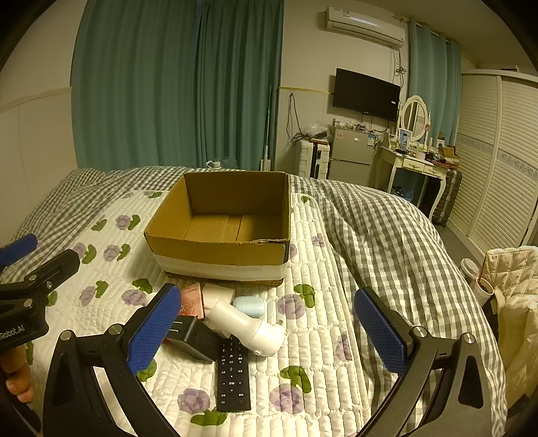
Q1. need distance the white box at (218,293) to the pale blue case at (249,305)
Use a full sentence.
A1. The white box at (218,293) and the pale blue case at (249,305) sit about 0.054 m from each other.

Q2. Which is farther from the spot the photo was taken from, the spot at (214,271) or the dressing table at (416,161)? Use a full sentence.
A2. Comparing how far the spot at (214,271) and the dressing table at (416,161) are from the camera, the farther is the dressing table at (416,161).

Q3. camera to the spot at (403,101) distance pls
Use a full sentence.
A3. The distance between the lens and the spot at (403,101) is 1.579 m.

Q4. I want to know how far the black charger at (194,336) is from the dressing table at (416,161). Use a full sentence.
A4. The black charger at (194,336) and the dressing table at (416,161) sit about 2.099 m from each other.

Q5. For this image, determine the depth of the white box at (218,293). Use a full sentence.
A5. The camera is separated from the white box at (218,293) by 0.307 m.

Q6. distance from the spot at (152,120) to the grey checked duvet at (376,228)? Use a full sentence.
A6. The Euclidean distance from the spot at (152,120) to the grey checked duvet at (376,228) measures 1.659 m.

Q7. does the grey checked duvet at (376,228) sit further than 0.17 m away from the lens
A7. yes

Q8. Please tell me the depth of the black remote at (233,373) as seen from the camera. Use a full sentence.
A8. The black remote at (233,373) appears at a camera distance of 0.208 m.

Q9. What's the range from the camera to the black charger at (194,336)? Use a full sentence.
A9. Relative to the camera, the black charger at (194,336) sits at a depth of 0.207 m.

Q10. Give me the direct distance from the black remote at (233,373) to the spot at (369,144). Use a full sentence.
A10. A string stretched from the black remote at (233,373) to the spot at (369,144) would measure 1.946 m.

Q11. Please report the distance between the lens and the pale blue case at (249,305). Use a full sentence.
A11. The photo places the pale blue case at (249,305) at a depth of 0.290 m.

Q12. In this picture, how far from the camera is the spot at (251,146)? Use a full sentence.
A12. Relative to the camera, the spot at (251,146) sits at a depth of 2.172 m.

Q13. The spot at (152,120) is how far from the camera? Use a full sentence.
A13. From the viewpoint of this photo, the spot at (152,120) is 1.276 m away.

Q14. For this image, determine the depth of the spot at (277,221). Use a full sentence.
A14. From the viewpoint of this photo, the spot at (277,221) is 0.449 m away.

